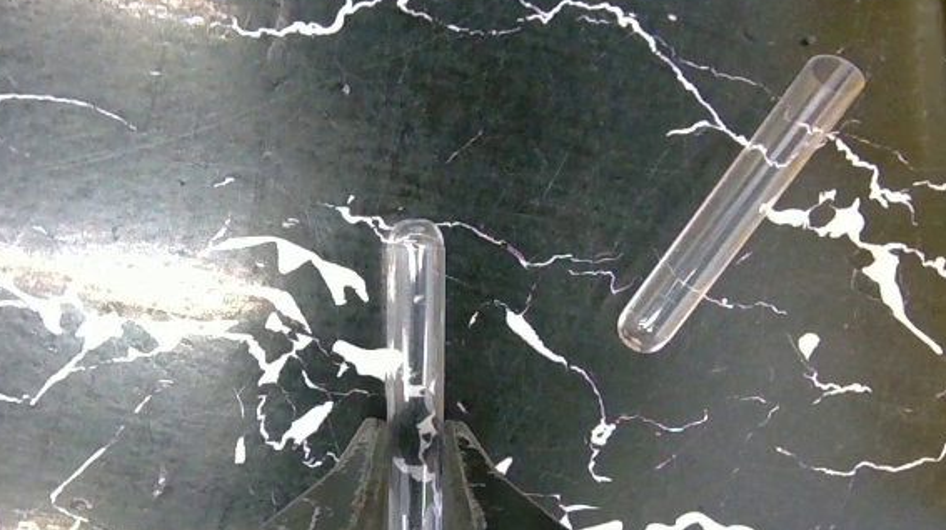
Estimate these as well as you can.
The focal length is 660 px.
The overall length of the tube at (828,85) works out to 8.3 centimetres.
